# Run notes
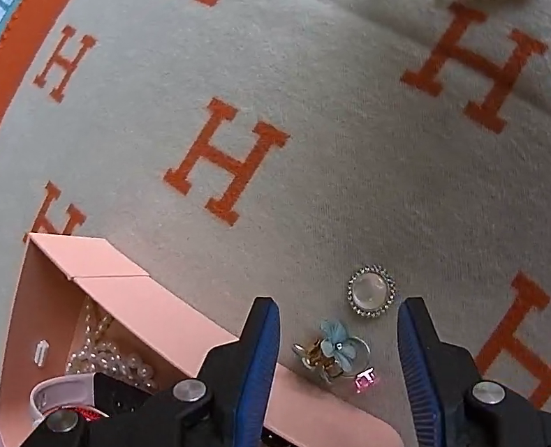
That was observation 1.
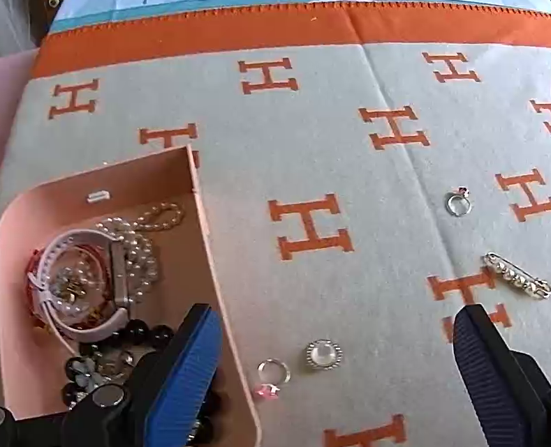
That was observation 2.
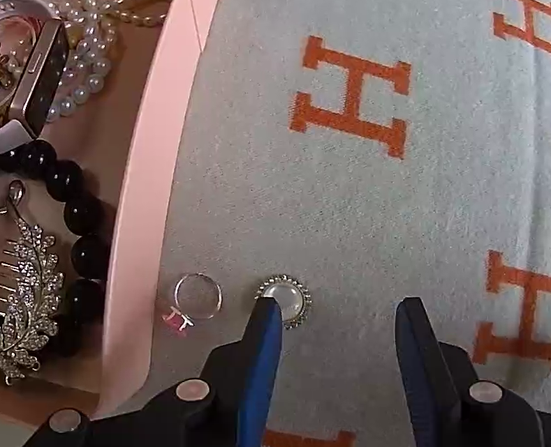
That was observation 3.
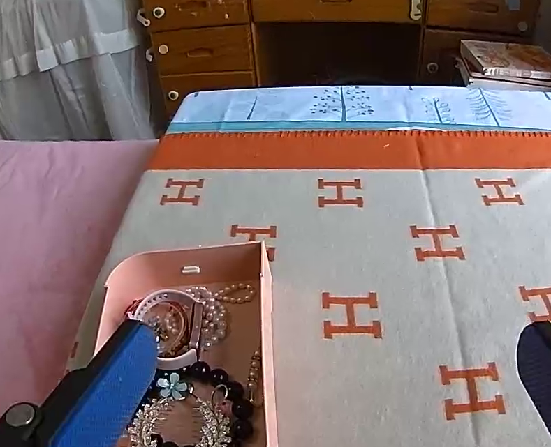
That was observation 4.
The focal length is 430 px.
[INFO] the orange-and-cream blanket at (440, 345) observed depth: 12.0 inches
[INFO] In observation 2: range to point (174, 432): 3.2 inches
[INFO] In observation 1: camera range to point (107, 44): 8.8 inches
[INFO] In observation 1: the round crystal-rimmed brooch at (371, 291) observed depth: 6.2 inches
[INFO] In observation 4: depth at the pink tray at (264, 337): 11.2 inches
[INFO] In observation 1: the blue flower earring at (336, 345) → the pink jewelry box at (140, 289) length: 3.3 inches
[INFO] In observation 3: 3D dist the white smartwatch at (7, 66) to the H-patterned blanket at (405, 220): 7.1 inches
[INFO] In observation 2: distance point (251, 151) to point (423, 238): 5.3 inches
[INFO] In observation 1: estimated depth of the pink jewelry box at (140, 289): 6.9 inches
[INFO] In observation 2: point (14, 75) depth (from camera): 21.4 inches
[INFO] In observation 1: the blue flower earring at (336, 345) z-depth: 6.1 inches
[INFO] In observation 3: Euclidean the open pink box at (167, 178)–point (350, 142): 2.7 inches
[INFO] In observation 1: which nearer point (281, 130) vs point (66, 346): point (281, 130)
